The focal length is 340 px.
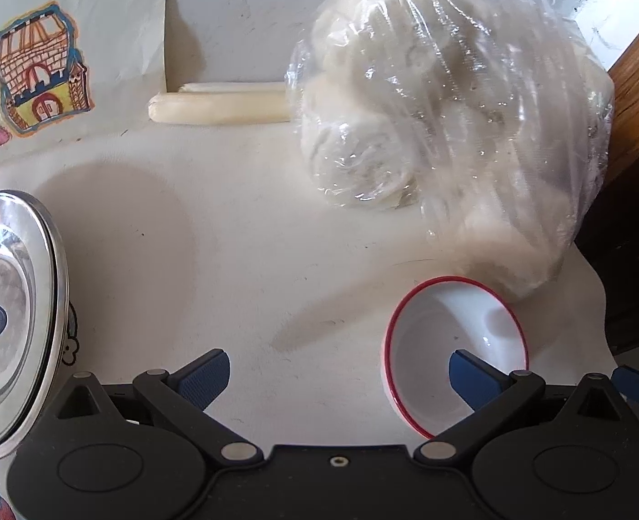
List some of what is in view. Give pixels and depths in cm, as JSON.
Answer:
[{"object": "pale roll", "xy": [220, 106], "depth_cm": 21.7}]

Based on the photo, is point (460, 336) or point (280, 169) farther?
point (280, 169)

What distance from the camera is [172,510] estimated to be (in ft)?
0.131

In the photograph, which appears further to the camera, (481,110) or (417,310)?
(417,310)

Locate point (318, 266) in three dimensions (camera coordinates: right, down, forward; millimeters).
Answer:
(0, 4, 203)

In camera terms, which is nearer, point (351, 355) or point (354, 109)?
point (354, 109)

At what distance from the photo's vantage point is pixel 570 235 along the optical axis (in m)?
0.145

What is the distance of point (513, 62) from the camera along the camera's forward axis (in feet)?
0.390

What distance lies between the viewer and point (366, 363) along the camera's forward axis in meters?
0.183

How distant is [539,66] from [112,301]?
0.848 feet

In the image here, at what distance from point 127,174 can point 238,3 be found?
0.446 ft

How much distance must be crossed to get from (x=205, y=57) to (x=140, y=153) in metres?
0.082

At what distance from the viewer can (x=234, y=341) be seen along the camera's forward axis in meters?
0.175

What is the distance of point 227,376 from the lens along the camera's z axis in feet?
0.430

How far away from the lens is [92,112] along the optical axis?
196mm

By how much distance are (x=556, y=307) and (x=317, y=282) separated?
0.191 meters

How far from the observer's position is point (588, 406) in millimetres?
67

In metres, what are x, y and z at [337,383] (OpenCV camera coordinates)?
(0.009, 0.067, 0.176)
